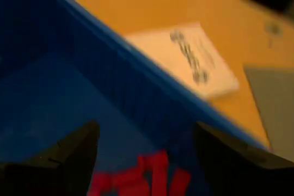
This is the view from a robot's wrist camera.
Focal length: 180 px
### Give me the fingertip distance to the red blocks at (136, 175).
0.28 m

